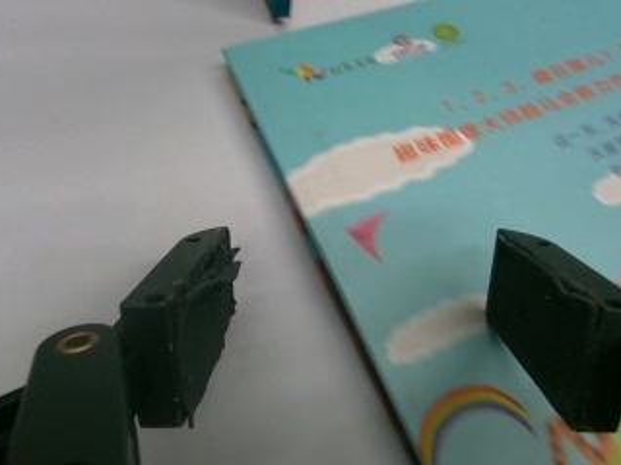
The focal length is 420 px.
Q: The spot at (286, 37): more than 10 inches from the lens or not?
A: no
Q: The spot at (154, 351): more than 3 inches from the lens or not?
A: no
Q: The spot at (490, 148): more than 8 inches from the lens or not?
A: no
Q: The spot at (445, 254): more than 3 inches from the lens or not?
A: yes
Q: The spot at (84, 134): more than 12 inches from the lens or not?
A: no
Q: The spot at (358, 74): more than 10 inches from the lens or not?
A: no
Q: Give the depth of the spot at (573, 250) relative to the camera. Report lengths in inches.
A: The spot at (573, 250) sits about 3.9 inches away.
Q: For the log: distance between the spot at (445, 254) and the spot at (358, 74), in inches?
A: 3.0 inches
